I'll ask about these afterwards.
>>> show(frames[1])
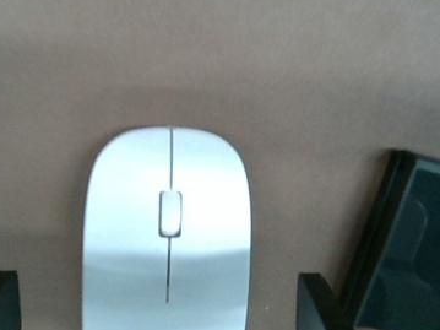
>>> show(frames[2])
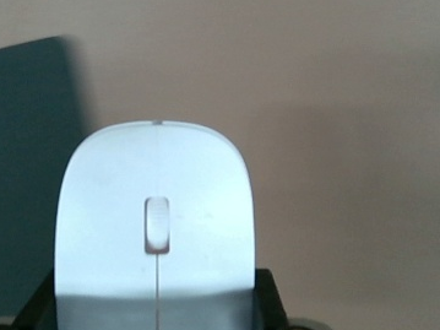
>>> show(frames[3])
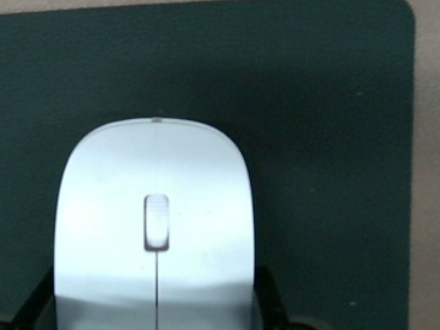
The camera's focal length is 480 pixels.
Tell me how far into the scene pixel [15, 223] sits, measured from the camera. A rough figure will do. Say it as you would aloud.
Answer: Sixteen centimetres
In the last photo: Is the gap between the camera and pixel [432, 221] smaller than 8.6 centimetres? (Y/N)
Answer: N
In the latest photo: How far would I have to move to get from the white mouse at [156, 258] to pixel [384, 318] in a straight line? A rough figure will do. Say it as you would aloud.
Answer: Nine centimetres
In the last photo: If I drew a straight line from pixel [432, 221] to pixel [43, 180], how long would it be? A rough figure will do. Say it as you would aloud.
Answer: Thirteen centimetres
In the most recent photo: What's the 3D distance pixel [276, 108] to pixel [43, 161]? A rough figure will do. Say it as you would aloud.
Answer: Eight centimetres
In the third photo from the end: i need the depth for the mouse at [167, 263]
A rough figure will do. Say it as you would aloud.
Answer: Fifteen centimetres
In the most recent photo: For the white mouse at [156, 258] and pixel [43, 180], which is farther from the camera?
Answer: Pixel [43, 180]
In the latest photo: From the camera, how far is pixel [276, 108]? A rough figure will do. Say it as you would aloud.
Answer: Sixteen centimetres
